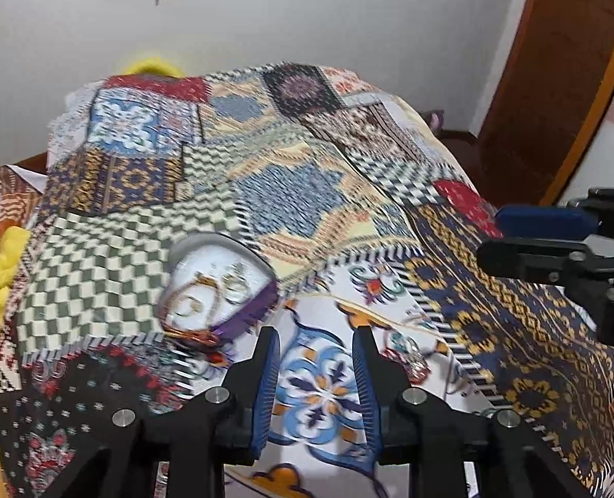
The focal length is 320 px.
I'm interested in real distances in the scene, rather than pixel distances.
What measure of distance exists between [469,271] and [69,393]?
39.2 cm

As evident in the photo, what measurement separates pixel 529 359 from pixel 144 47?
1486 millimetres

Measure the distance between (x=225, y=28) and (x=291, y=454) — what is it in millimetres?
1434

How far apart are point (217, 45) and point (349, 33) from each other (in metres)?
0.63

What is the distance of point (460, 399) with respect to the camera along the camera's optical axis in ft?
0.57

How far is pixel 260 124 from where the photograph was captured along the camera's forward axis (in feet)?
1.87

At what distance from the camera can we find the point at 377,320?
0.23 metres

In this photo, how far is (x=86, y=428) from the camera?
0.16 m

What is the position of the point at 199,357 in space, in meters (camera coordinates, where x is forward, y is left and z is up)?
(0.233, 0.088, -0.087)

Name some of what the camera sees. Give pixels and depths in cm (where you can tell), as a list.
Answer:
- heart-shaped jewelry box (219,285): 25.2 cm
- patchwork bedspread (316,183): 37.1 cm
- wooden door (568,60)

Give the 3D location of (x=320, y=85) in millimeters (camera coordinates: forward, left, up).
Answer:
(688, -29, 394)

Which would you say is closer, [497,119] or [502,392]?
[502,392]

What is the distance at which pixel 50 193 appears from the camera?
0.37 metres

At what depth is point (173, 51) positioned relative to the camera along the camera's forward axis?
1051 mm

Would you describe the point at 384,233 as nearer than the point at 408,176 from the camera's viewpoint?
Yes

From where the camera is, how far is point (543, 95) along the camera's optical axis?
52.69 inches

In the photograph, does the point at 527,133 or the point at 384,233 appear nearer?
the point at 384,233

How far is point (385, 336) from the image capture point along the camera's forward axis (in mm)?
215
